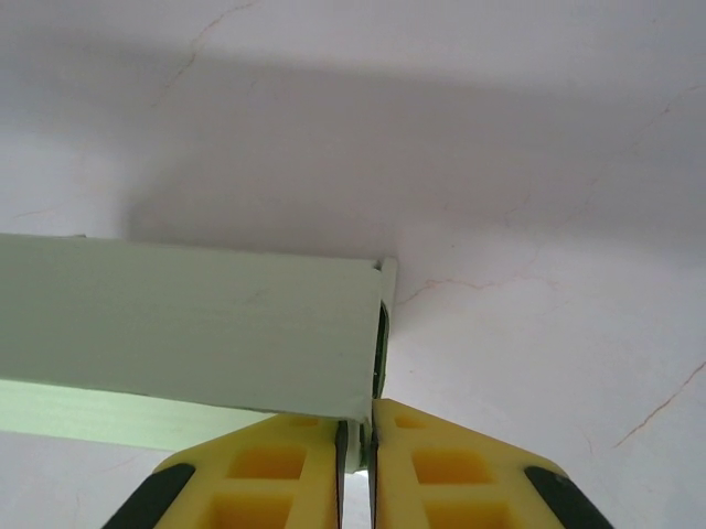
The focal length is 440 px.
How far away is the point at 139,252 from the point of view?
0.100m

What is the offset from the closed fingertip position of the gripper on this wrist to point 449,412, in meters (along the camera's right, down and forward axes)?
(0.043, 0.033, 0.101)

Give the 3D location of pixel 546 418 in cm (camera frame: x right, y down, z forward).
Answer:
(8.5, 6.6, 18.6)

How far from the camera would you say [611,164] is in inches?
7.00

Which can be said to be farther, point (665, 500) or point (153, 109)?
point (153, 109)

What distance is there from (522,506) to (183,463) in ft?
0.157

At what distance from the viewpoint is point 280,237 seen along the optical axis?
21.0 centimetres

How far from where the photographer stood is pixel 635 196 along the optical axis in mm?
176

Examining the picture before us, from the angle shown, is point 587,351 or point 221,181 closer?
point 587,351

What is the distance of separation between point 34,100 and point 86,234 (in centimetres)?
8.2

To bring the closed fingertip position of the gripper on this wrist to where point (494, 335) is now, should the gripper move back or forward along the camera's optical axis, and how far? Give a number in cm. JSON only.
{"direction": "forward", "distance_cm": 9.6}

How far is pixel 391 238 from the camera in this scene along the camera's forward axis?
0.199 metres

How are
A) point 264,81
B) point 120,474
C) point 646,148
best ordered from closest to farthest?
point 646,148 → point 264,81 → point 120,474

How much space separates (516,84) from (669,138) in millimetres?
64

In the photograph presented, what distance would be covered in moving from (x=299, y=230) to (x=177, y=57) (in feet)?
0.365

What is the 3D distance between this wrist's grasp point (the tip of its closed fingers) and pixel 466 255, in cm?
11.6

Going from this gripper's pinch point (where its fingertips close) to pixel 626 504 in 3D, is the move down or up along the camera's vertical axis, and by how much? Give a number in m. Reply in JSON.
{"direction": "down", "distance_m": 0.067}

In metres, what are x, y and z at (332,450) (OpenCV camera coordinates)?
(-0.003, 0.030, 0.069)

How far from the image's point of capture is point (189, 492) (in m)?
0.057

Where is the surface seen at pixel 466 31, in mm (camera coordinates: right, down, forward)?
(51, -103, 189)

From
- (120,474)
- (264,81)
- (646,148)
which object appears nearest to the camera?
(646,148)

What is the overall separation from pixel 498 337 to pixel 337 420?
130 mm

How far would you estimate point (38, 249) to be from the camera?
0.101 m

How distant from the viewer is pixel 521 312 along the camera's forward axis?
7.37 inches

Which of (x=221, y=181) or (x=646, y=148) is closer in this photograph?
(x=646, y=148)

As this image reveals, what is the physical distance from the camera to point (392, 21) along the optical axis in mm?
196

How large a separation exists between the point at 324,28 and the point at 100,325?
0.175 m
